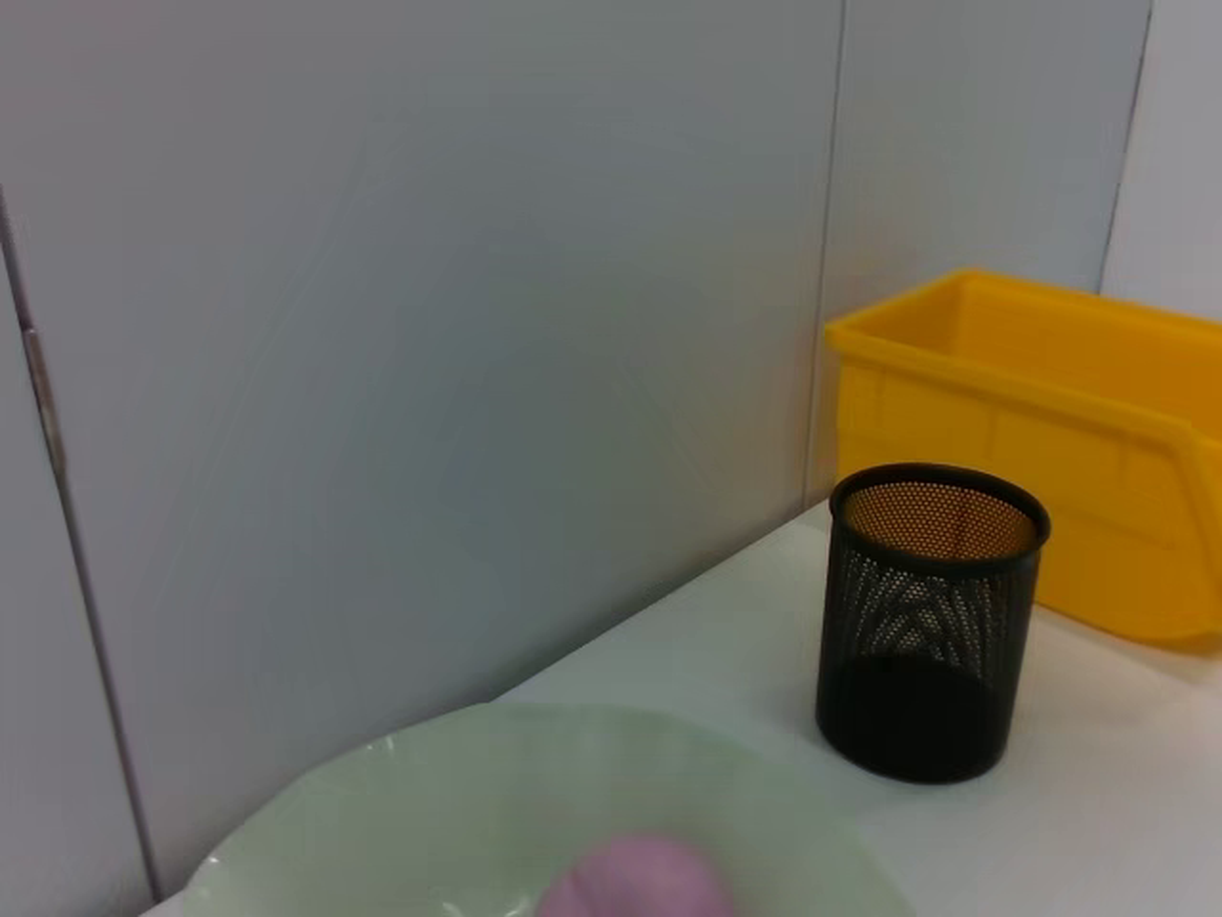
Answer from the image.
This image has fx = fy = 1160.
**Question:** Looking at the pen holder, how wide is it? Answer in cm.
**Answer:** Around 7.7 cm across.

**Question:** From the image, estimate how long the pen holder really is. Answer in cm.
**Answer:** I make the pen holder about 13.0 cm.

